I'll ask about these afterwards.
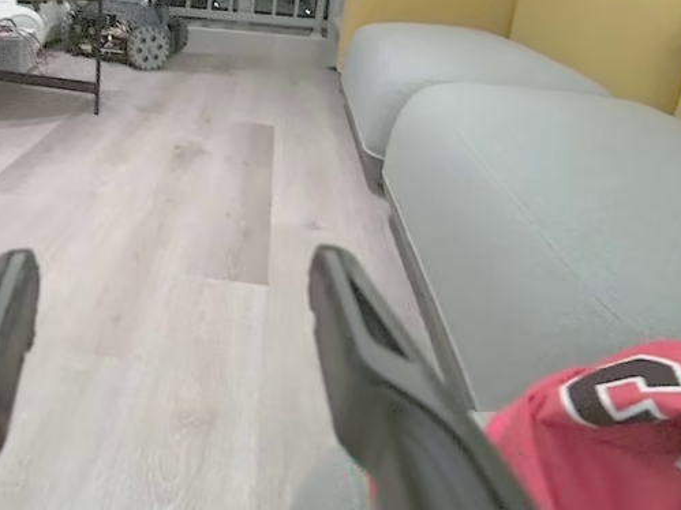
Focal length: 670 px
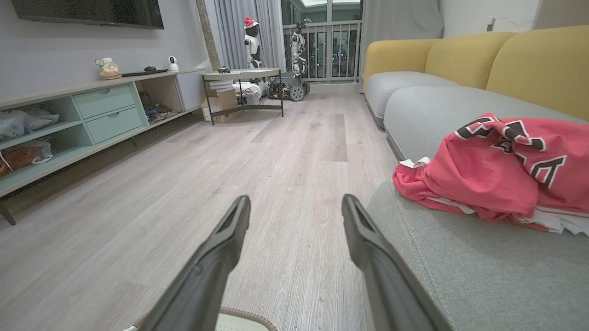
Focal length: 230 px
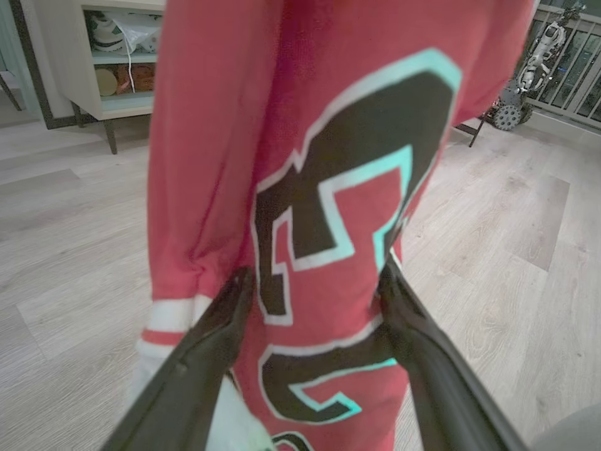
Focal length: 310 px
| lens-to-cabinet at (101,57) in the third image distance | 1.1 m |
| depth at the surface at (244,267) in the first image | 1.4 m |
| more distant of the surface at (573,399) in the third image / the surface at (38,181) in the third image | The surface at (38,181) in the third image |
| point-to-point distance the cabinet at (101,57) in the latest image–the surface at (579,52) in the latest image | 3.9 m |
